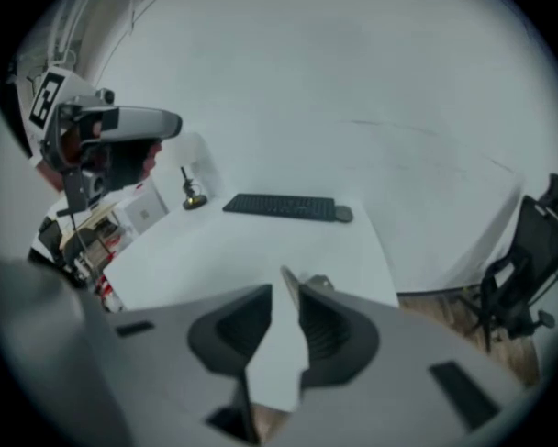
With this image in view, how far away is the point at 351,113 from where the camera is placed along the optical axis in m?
0.339

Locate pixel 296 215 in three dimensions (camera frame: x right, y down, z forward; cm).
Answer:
(6.2, -2.8, 46.8)

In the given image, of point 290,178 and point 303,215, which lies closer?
point 303,215

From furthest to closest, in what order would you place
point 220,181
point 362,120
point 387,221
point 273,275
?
point 220,181, point 387,221, point 362,120, point 273,275

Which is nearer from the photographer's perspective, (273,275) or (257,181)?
(273,275)

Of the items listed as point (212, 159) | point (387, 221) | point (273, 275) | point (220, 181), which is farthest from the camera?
point (220, 181)

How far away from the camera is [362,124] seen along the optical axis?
349 mm

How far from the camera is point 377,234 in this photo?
1.831 feet

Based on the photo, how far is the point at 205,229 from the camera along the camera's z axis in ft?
1.582

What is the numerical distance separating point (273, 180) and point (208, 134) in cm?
36.7

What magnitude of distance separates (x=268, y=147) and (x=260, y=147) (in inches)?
1.36

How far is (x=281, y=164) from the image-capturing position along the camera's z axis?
0.516 meters

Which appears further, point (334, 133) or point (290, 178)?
point (290, 178)

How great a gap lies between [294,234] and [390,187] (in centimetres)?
41.9

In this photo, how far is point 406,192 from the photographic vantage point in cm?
41.8

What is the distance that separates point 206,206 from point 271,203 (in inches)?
13.67

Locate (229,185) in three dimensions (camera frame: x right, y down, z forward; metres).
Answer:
(-0.242, -0.184, 0.644)

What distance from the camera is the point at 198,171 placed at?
646mm

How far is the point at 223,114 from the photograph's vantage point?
1.464ft

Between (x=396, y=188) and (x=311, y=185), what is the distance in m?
0.344

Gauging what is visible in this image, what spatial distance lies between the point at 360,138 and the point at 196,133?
691 millimetres

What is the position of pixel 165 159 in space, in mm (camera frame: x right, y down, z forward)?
(-480, -266, 453)

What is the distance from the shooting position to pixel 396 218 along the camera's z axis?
0.491m
